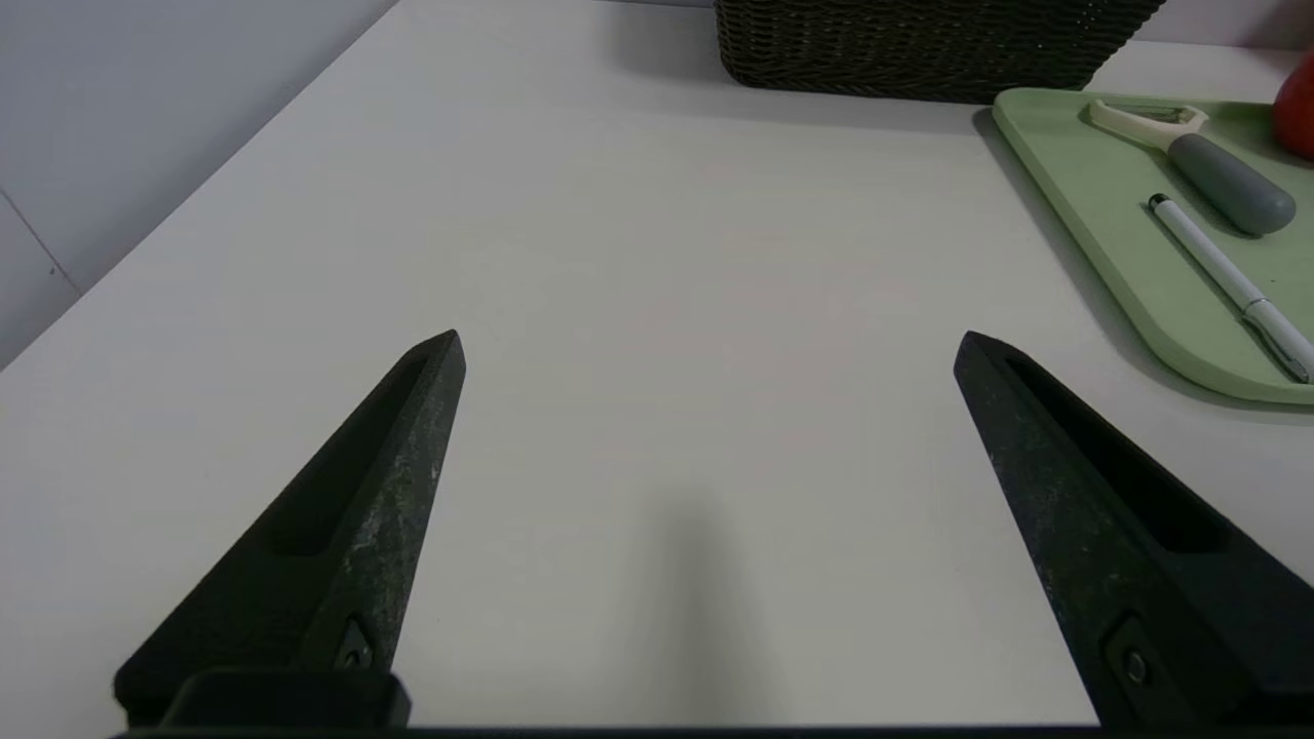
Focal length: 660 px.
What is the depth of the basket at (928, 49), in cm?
40.3
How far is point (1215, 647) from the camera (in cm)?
6.5
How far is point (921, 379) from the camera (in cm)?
25.3
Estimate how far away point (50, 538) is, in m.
0.195
